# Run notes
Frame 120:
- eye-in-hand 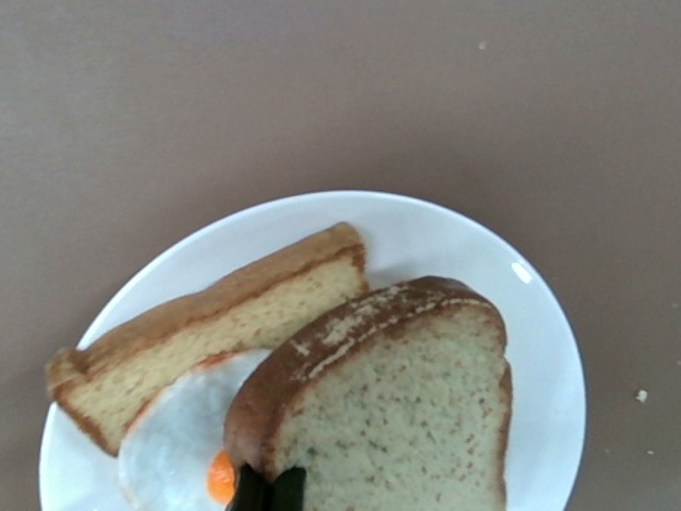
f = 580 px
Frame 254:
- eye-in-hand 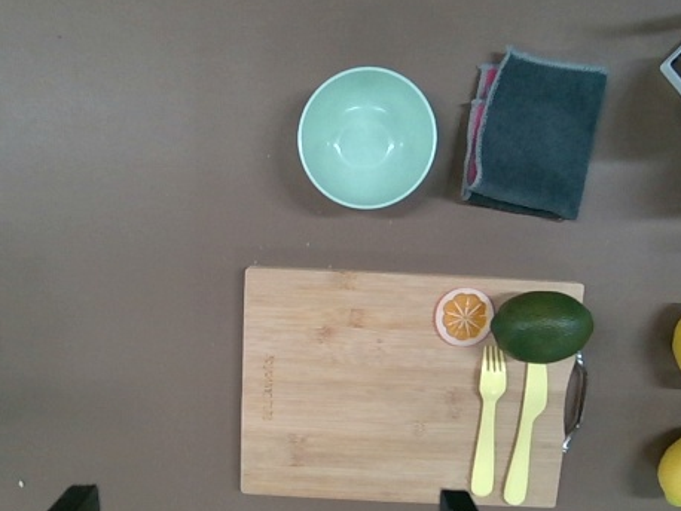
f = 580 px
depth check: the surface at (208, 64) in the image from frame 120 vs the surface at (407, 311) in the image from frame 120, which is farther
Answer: surface at (208, 64) in the image from frame 120
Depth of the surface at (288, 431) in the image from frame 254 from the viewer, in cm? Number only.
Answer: 57.3
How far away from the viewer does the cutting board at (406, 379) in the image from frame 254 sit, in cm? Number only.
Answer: 57.0
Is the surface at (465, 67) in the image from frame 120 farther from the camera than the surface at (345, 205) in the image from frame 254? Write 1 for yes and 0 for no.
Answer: 0
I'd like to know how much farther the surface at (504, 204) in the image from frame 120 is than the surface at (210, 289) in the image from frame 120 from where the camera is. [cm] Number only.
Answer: 6.2
